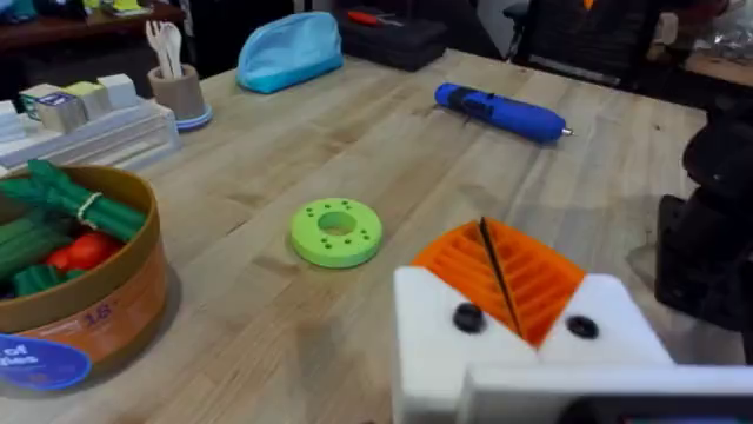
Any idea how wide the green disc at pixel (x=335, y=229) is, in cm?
8.6 cm.

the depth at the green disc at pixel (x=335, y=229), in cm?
43.4 cm.

